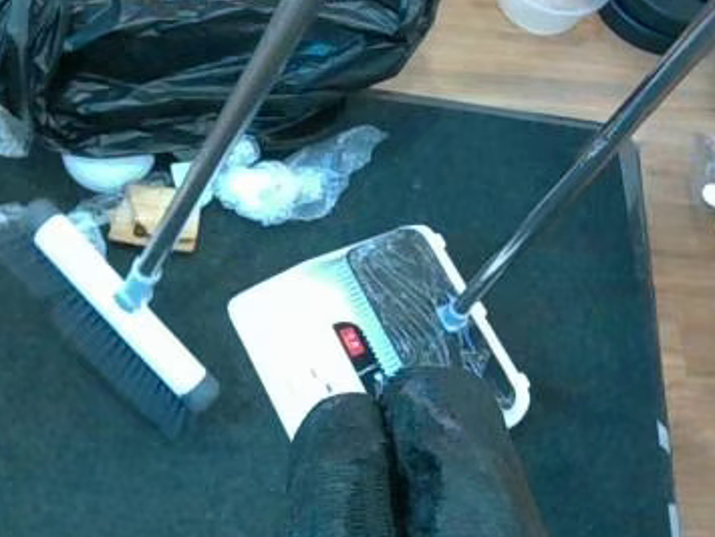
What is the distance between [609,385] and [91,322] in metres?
0.56

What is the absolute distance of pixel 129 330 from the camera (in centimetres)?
76.3

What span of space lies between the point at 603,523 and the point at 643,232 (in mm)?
361

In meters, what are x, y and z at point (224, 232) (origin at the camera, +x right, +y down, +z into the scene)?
(-0.147, -0.040, 0.906)

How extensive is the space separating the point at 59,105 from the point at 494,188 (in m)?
0.50

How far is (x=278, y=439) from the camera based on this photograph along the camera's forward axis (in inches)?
32.53

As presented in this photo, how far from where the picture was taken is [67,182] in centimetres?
89.9

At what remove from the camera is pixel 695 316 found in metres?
0.98

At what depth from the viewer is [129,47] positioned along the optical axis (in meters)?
0.81

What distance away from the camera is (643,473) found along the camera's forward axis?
89.0 centimetres

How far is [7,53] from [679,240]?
792 mm

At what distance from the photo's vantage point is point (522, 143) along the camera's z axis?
3.384ft

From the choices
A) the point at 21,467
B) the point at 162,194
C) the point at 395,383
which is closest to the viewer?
the point at 395,383

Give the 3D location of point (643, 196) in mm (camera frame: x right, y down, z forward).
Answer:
(360, -91, 1036)

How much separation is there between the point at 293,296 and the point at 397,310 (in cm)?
12.1

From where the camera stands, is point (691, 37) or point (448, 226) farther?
point (448, 226)

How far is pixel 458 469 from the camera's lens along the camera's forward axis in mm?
73

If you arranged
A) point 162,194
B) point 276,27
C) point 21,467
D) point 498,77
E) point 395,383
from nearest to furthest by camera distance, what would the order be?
point 395,383 < point 276,27 < point 21,467 < point 162,194 < point 498,77

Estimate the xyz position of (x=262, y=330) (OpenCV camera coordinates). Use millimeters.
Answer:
(-100, 66, 861)

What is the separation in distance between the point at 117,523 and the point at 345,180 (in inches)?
17.40

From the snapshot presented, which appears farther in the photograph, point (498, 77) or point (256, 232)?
point (498, 77)

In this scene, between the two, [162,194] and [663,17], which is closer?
[162,194]

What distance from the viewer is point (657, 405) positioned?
0.93 m
